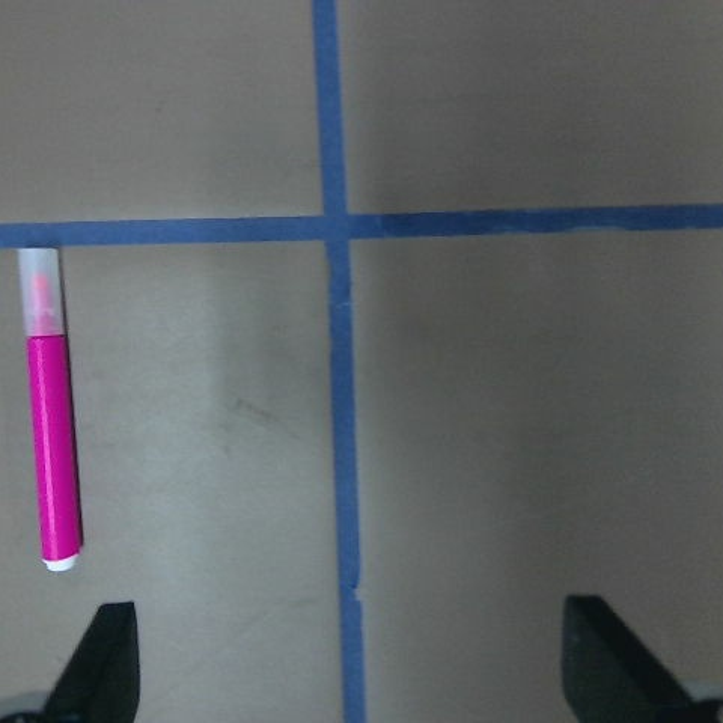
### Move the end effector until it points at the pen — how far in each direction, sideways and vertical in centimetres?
10.9 to the left, 2.6 up

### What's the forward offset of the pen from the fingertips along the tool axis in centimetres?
12.5

